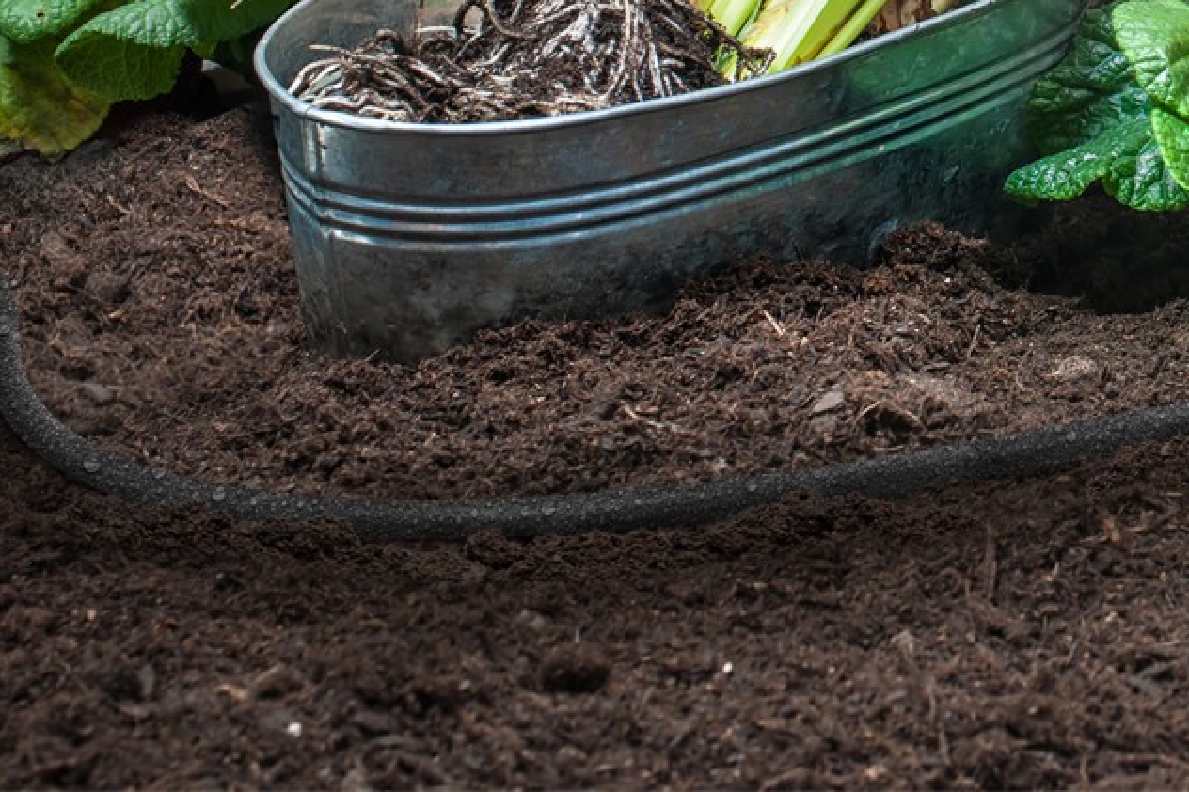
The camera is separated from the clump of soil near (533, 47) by 32.2 inches.
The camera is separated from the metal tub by 30.8 inches.
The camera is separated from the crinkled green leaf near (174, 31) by 35.9 inches.
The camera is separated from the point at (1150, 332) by 31.7 inches.
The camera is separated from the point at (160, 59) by 36.9 inches.
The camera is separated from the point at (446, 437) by 29.8 inches.
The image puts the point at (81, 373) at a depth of 31.9 inches.
